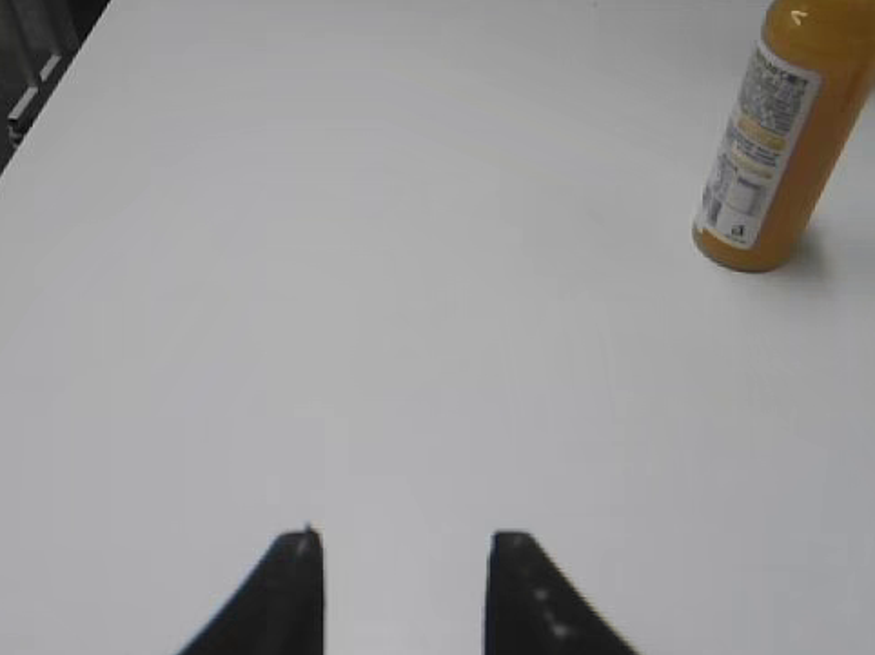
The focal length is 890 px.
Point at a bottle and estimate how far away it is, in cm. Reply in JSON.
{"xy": [821, 51], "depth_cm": 37.9}
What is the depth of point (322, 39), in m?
0.642
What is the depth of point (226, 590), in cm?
37.1
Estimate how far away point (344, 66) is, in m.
0.619
